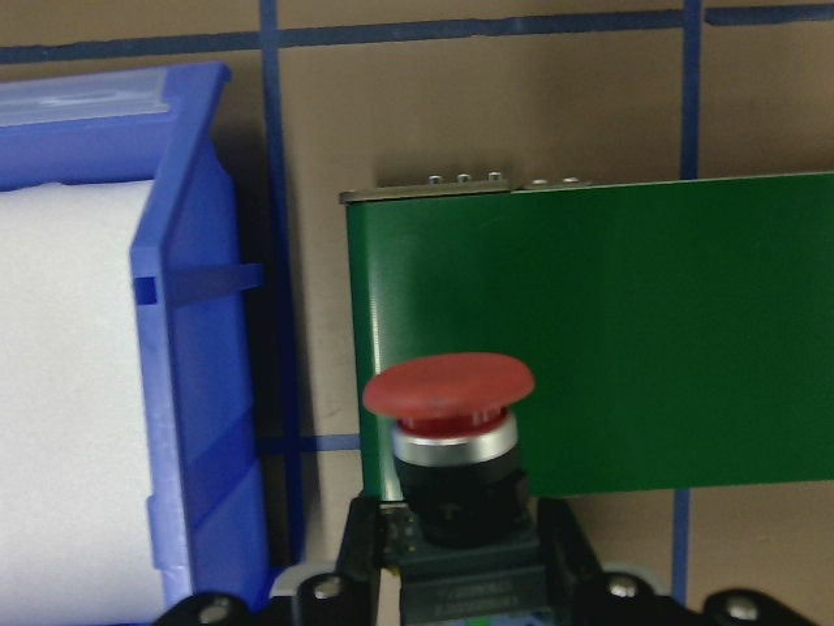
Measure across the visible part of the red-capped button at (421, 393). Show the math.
Real size ≈ 4.3 cm
Edges: (364, 393), (528, 393)
Size in the image = 528 − 364 = 164 px
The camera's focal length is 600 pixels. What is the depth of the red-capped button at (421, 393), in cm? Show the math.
Depth = focal length × real size ÷ size in the image = 600 × 4.3 ÷ 164 = 15.7 cm
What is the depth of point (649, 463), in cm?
29.8
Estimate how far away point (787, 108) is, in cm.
34.1
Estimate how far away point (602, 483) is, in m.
0.30
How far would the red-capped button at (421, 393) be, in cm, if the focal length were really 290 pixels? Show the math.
Depth = focal length × real size ÷ size in the image = 290 × 4.3 ÷ 164 = 7.6 cm
